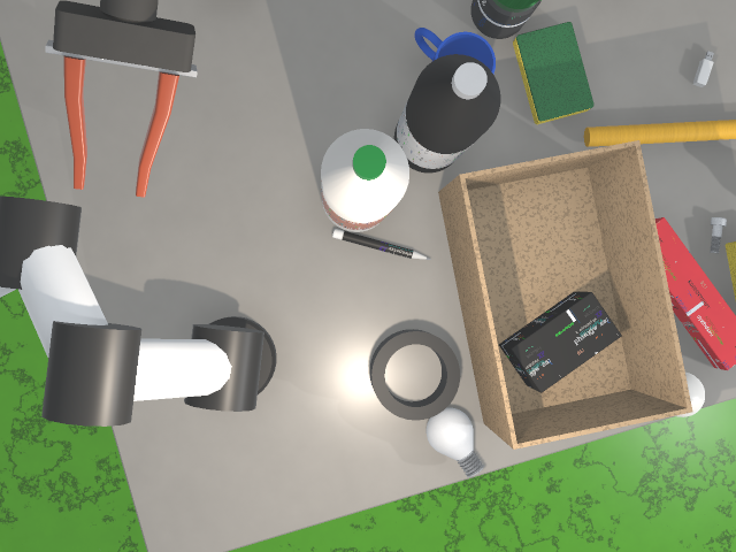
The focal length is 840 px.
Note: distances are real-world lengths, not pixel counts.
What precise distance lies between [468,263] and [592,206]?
22.7cm

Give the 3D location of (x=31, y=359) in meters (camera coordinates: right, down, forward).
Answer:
(-0.680, 0.168, 1.706)

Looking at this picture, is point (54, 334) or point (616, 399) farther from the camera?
point (616, 399)

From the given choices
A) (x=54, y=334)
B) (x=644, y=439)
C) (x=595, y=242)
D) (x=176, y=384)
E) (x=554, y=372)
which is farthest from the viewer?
(x=644, y=439)

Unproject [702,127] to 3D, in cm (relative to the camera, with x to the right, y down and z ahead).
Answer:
(42.2, -18.8, 106.6)

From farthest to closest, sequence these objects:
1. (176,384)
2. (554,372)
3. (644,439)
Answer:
1. (644,439)
2. (554,372)
3. (176,384)

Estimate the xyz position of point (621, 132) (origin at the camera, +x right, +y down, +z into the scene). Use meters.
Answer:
(0.318, -0.180, 1.060)

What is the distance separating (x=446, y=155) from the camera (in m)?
0.929

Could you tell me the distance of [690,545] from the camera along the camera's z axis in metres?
1.771

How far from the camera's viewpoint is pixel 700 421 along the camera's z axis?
1775mm

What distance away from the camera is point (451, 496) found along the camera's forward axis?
5.730 feet

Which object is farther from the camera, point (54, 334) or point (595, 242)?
point (595, 242)

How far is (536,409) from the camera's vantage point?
42.02 inches

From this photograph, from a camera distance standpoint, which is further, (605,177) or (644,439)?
(644,439)

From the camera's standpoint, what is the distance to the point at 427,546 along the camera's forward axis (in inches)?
68.61

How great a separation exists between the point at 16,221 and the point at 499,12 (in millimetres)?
579

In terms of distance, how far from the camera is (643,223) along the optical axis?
935 mm

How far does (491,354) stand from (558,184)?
27.7 cm

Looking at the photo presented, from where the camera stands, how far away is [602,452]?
176.4cm

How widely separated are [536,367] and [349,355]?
0.765 ft

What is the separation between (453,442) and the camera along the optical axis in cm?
101.4

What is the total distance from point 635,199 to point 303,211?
0.399m

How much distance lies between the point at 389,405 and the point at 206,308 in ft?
0.847
